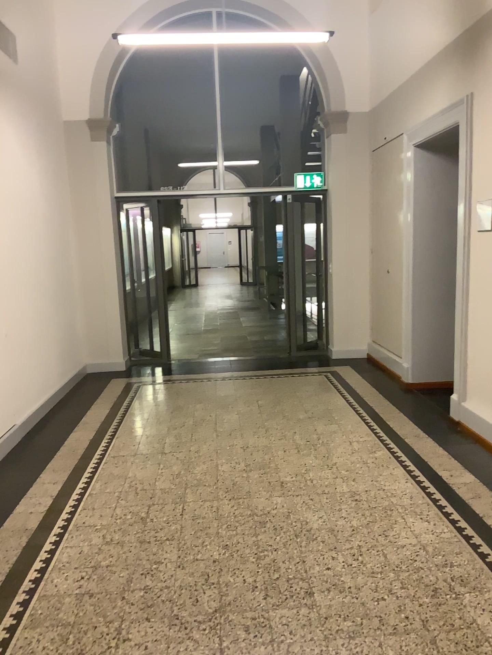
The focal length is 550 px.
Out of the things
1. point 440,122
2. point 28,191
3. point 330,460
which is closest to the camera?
point 330,460

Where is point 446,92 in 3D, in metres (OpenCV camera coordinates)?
(1.58, -1.79, 4.28)

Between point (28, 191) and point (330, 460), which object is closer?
point (330, 460)

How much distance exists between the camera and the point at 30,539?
2.81m

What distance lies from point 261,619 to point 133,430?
97.2 inches

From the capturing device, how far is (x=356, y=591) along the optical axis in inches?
92.3

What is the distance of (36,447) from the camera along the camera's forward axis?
163 inches

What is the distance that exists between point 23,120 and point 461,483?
446cm

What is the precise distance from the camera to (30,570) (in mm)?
2578

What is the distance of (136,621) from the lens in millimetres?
2205

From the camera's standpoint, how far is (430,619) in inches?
85.3

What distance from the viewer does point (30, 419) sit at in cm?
460

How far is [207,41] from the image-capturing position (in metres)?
3.81

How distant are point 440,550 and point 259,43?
344 cm

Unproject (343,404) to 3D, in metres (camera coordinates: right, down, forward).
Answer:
(0.89, 0.76, 4.95)

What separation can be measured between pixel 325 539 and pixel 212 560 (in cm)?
58

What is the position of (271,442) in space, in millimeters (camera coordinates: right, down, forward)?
(201, 923, 4109)

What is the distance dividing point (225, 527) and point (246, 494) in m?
0.40

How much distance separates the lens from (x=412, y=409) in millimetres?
4684

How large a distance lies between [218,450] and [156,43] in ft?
9.63

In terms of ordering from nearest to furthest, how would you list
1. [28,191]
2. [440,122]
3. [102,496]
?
1. [102,496]
2. [440,122]
3. [28,191]

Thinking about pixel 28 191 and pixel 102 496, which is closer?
pixel 102 496
